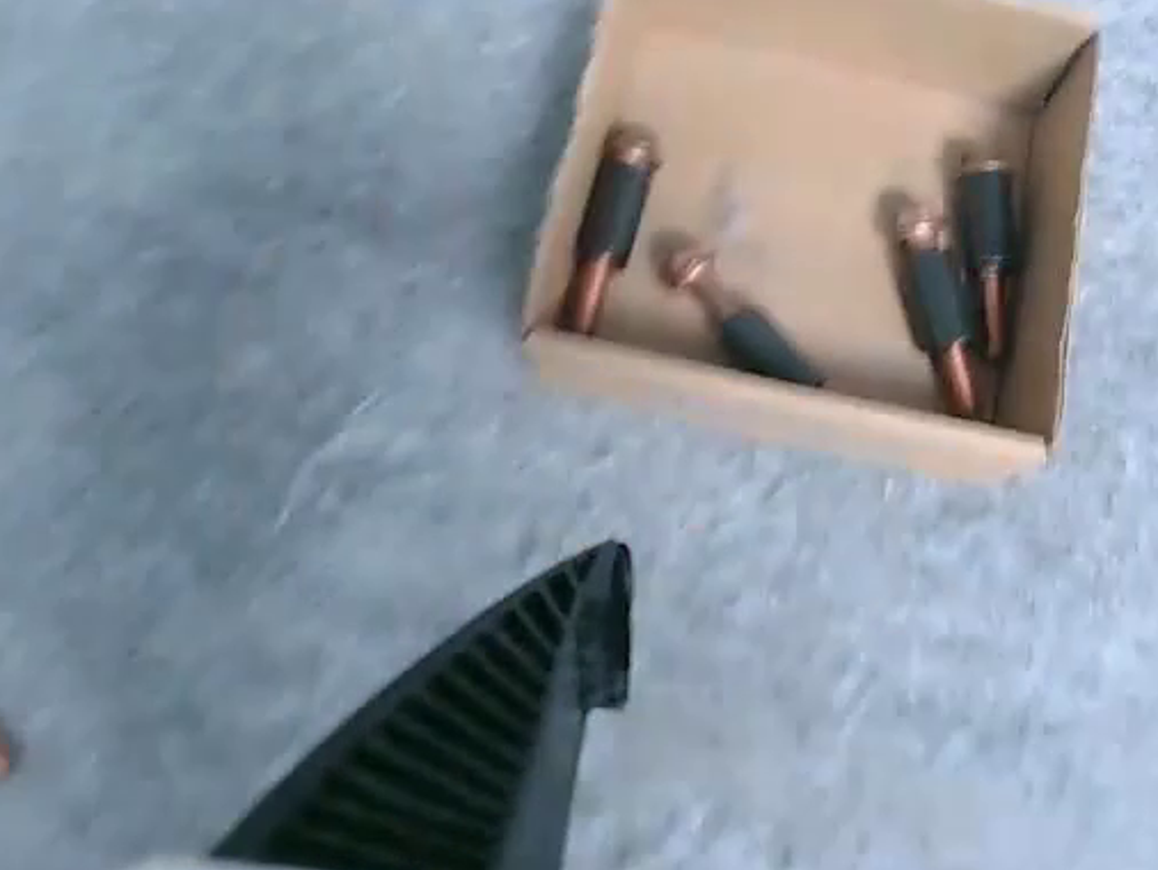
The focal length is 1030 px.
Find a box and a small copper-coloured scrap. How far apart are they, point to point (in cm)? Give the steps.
Box: pixel (806, 81), depth ~ 37.6 cm
Small copper-coloured scrap: pixel (628, 159), depth ~ 34.1 cm
Offset in the image plane ~ 7.2 cm
Depth offset = 37.6 - 34.1 = 3.5 cm
Straight-line distance = sqrt(offset in the image plane**2 + depth offset**2) = sqrt(7.2**2 + 3.5**2) = 8.0 cm
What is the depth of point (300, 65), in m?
0.362
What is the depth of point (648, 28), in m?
0.376
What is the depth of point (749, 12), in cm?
35.9
